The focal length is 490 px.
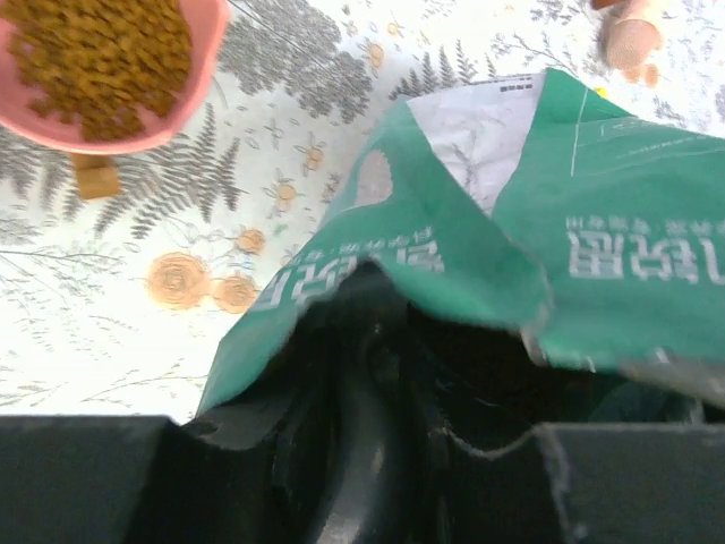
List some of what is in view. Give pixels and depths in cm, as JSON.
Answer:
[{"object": "pouch", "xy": [672, 283], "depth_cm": 9.7}]

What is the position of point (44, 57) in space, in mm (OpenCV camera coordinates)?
(-163, -110, 251)

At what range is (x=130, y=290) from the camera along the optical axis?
12.42 inches

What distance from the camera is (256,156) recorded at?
34.4cm

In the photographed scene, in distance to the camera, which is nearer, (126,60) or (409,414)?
(409,414)

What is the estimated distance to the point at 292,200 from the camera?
0.362 m

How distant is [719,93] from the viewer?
631 mm

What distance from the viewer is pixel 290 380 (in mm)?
99

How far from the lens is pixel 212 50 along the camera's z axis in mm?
264

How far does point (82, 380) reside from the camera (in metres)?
0.308

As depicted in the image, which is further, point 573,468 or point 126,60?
point 126,60

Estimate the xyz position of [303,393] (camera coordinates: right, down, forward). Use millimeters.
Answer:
(-11, 23, 93)

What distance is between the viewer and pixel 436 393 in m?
0.092

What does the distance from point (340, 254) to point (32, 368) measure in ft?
0.892

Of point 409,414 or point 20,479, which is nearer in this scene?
point 20,479

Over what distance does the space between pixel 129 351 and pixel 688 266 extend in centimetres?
31.6

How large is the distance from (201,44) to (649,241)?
25.4 cm

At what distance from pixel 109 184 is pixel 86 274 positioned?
0.073m
